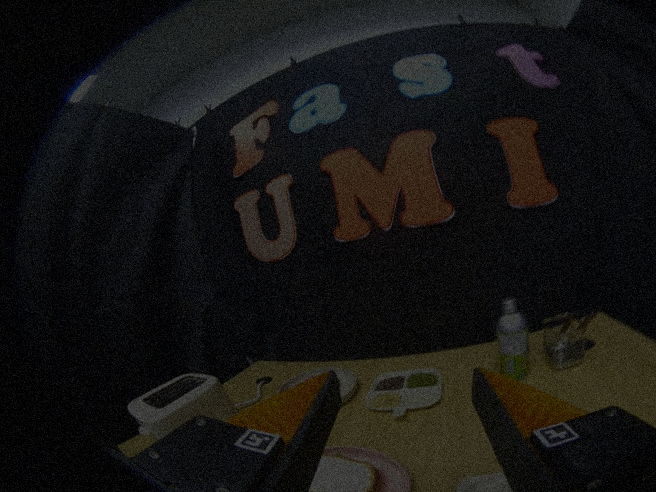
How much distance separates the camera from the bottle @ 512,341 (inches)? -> About 13.9 inches.
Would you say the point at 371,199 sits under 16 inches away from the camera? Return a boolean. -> False
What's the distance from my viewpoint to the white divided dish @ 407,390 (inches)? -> About 17.9 inches.
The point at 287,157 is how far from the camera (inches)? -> About 37.2 inches.
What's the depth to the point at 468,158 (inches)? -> About 25.4 inches.
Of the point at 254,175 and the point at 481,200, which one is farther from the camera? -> The point at 254,175.
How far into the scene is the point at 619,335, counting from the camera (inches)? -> About 11.4 inches.
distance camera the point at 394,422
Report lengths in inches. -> About 14.6 inches.
